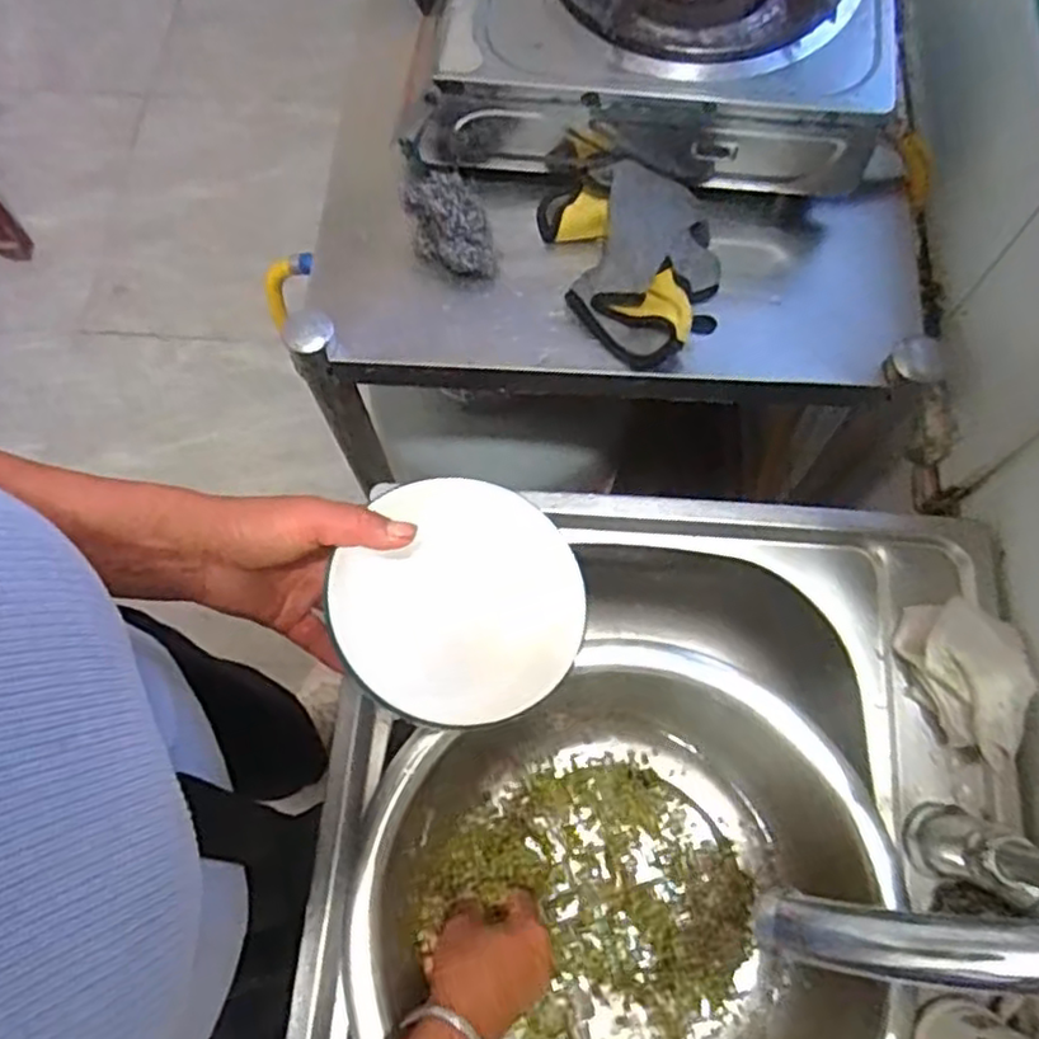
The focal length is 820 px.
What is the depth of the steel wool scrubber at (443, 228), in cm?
64.4
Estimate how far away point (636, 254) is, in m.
0.60
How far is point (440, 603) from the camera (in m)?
0.44
